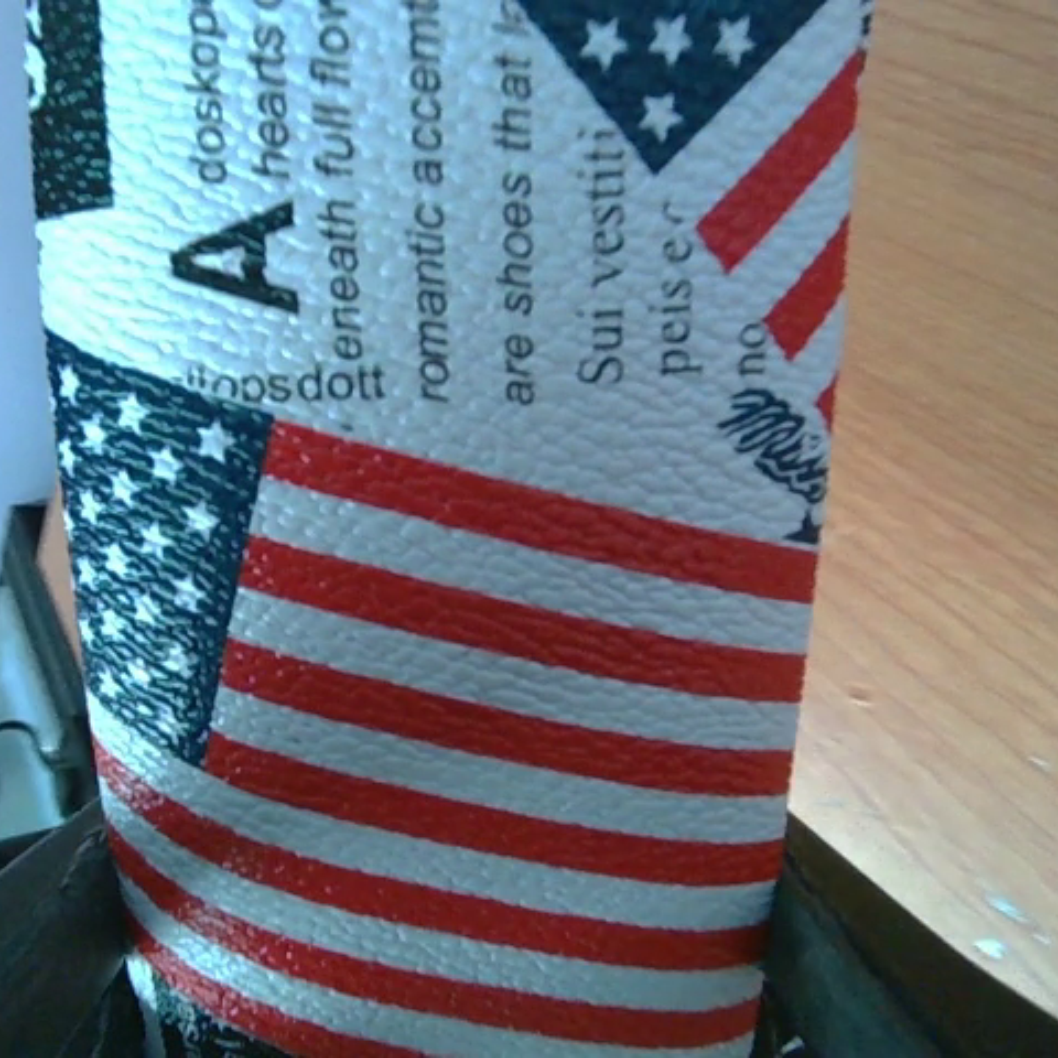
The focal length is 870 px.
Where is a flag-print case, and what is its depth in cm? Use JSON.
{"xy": [441, 298], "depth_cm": 5.4}
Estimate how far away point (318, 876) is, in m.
0.065
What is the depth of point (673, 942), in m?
0.068
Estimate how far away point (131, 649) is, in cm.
6.3
